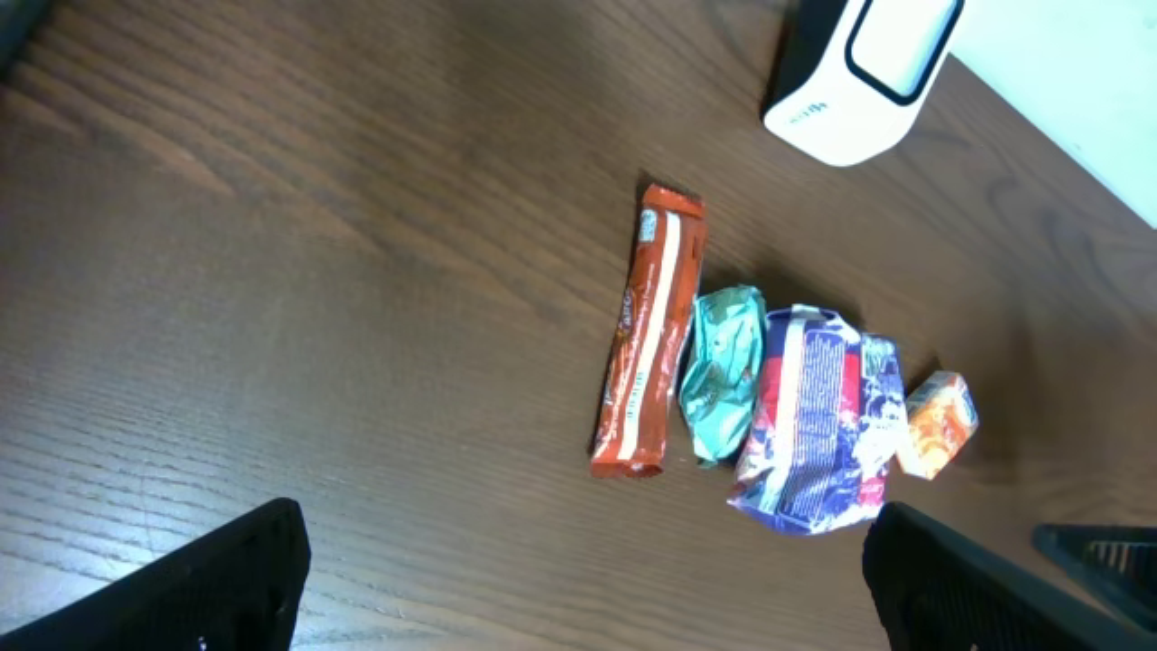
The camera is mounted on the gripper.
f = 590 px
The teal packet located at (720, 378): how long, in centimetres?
11 cm
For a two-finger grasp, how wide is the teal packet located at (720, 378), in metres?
0.04 m
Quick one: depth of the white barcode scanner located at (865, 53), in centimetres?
36 cm
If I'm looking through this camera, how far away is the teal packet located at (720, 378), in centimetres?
36 cm
